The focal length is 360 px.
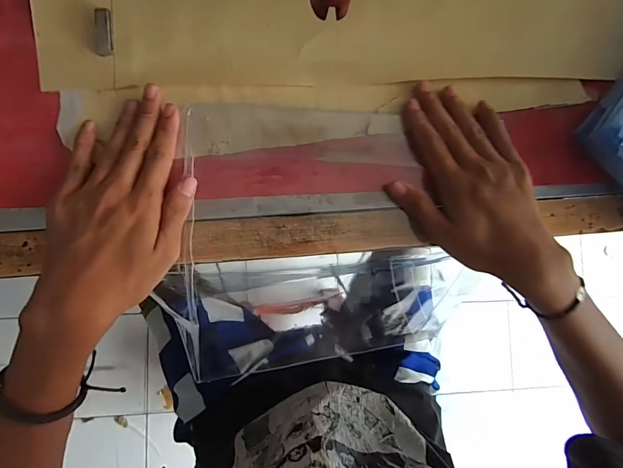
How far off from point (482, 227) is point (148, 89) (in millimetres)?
283

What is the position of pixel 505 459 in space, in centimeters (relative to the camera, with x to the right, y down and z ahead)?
(64.9, 75.3, 120.7)

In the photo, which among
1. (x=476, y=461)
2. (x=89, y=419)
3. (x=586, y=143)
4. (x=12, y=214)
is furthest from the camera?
(x=476, y=461)

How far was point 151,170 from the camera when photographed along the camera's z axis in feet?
0.89

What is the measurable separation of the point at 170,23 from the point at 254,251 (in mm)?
201

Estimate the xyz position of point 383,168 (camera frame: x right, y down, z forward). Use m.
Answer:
(0.063, -0.058, 0.317)

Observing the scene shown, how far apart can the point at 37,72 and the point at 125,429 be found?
111.0cm

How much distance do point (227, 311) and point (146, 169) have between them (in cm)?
36.7

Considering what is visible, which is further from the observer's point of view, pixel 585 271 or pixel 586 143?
pixel 585 271

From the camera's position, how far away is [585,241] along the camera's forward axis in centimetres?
129.6

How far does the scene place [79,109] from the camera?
11.17 inches

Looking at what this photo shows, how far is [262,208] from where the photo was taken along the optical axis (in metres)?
0.30

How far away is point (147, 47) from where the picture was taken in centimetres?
29.4

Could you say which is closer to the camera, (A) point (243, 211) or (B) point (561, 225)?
(A) point (243, 211)

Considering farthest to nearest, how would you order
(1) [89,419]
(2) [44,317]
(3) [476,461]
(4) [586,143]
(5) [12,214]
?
(3) [476,461], (1) [89,419], (4) [586,143], (5) [12,214], (2) [44,317]

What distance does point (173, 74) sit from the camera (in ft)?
0.97

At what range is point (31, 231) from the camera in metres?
0.28

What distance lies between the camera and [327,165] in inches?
12.06

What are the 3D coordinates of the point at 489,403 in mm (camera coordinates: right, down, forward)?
(613, 583, 1244)

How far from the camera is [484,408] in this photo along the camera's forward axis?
1250 mm

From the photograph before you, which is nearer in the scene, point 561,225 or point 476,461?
point 561,225

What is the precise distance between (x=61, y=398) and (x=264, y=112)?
26.3 centimetres

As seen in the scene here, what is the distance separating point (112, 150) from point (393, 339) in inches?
17.35
